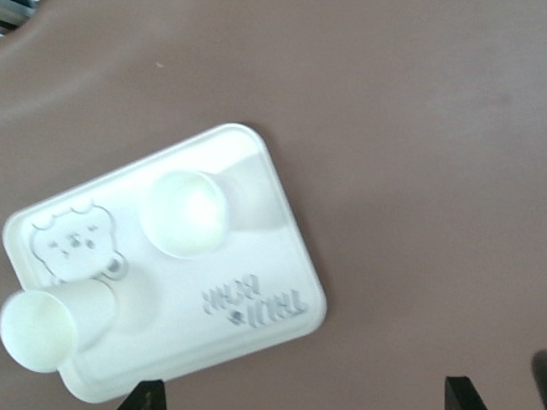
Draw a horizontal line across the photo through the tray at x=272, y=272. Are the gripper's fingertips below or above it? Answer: below
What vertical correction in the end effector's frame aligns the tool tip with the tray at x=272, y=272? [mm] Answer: 36 millimetres down
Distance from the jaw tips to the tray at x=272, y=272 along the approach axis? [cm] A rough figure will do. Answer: 31 centimetres
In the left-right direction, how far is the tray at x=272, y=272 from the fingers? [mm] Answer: 50 millimetres to the left
